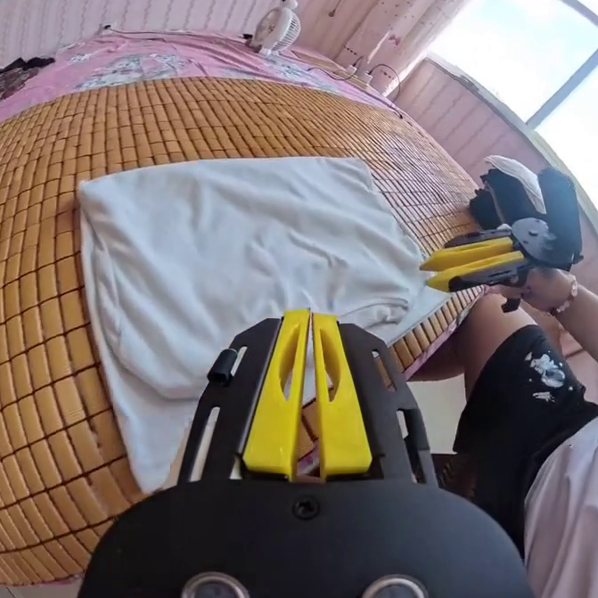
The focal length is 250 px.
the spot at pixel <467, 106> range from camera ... 45.6 inches
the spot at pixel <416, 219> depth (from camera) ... 19.8 inches
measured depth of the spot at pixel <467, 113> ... 46.5 inches
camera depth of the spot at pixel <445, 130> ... 53.7 inches
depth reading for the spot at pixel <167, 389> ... 8.0 inches
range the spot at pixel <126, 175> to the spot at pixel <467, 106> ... 77.4 inches
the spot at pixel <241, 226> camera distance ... 12.5 inches
